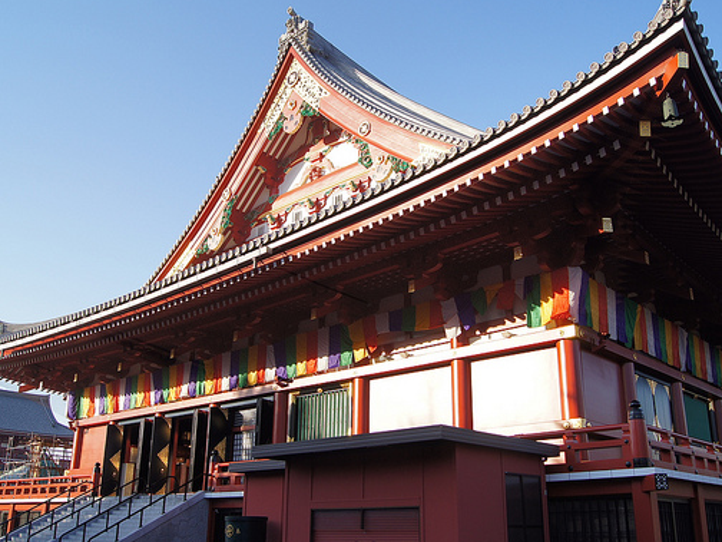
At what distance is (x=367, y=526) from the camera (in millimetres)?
10684

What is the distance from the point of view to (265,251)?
1390cm

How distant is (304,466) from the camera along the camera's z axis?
11.8m

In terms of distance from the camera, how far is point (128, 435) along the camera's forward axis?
71.8ft

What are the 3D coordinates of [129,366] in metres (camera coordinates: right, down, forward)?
(-7.42, 3.06, 22.27)

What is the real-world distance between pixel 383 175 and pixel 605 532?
979 cm

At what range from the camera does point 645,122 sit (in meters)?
9.09

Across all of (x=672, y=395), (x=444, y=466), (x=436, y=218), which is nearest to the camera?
(x=444, y=466)

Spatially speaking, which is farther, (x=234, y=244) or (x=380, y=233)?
(x=234, y=244)

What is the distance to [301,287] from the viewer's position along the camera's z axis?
51.1ft

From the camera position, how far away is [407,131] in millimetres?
16980

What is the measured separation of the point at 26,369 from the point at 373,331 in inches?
590

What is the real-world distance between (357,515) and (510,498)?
241cm

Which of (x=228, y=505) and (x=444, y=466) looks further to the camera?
(x=228, y=505)

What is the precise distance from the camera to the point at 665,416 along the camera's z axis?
1467 centimetres

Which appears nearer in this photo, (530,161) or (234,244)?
(530,161)

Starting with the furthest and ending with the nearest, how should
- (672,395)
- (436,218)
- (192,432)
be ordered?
1. (192,432)
2. (672,395)
3. (436,218)

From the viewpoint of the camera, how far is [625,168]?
412 inches

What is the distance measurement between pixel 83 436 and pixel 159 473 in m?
6.14

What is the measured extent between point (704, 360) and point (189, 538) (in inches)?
513

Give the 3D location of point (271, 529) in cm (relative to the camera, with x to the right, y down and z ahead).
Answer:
(-161, 464, 1239)

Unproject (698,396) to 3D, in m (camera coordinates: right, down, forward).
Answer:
(8.35, 3.10, 16.82)

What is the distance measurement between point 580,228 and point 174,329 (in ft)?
37.8
